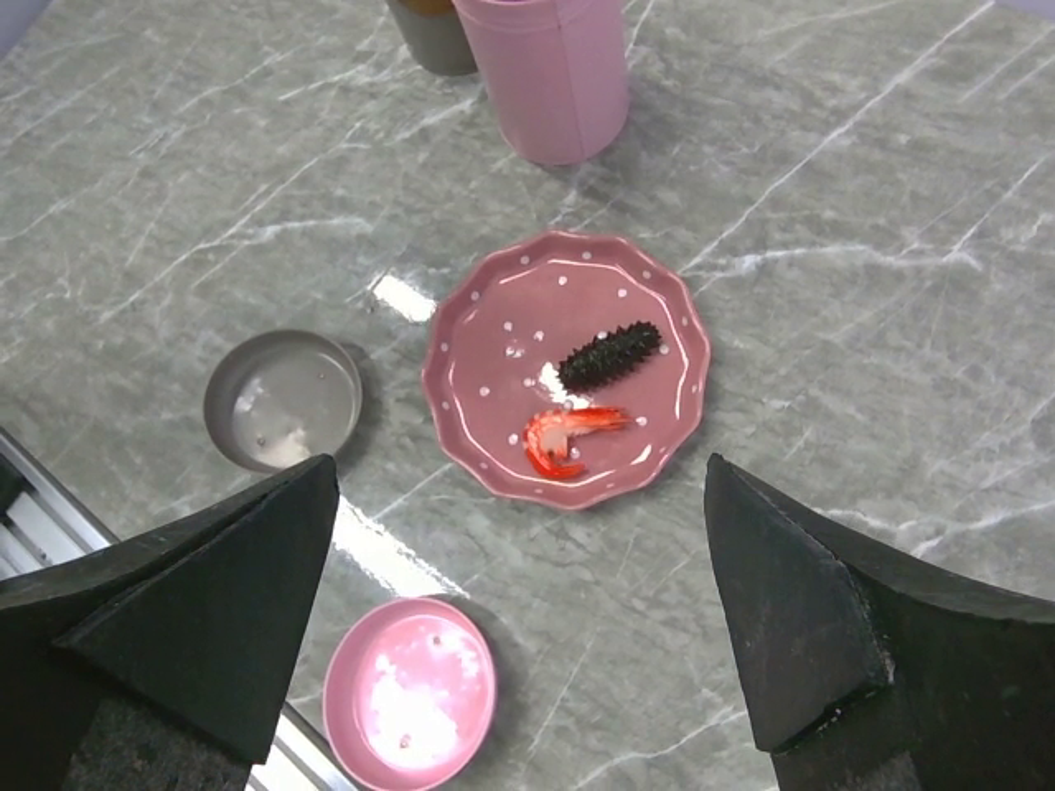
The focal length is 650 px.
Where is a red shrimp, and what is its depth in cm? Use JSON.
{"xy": [549, 432], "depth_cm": 43.3}
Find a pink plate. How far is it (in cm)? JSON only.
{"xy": [480, 338], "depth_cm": 47.0}
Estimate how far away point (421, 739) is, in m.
0.407
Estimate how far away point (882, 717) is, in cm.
7.1
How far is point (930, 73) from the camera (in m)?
0.471
